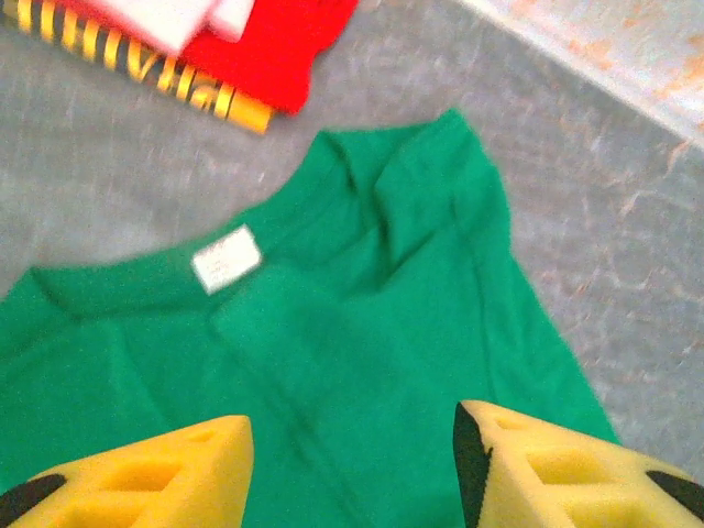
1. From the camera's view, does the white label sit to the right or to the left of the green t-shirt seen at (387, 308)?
Left
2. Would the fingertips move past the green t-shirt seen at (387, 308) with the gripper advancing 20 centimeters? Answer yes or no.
Yes
